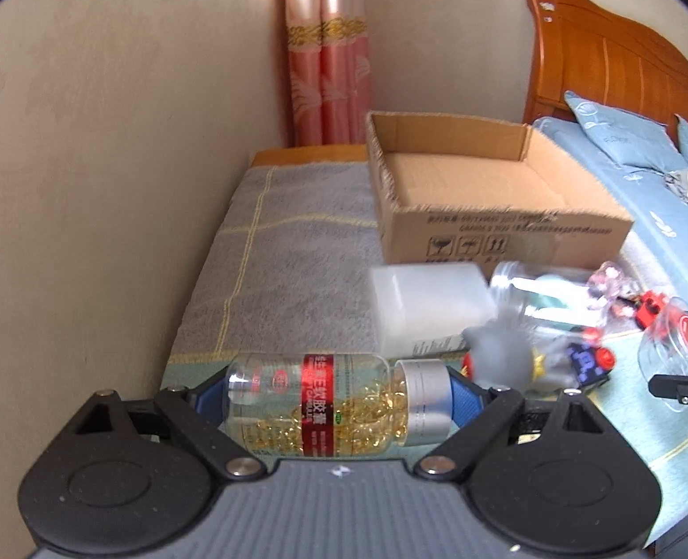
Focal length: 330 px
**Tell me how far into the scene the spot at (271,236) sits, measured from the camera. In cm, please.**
Approx. 32.5 centimeters

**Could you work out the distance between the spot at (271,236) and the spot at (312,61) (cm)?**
Approx. 50.1 centimeters

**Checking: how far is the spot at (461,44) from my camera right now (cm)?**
Approx. 105.3 centimeters

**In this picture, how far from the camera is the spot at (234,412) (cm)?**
Approx. 10.8 centimeters

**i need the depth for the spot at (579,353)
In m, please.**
Approx. 0.190 meters

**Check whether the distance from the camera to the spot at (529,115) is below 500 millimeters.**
No

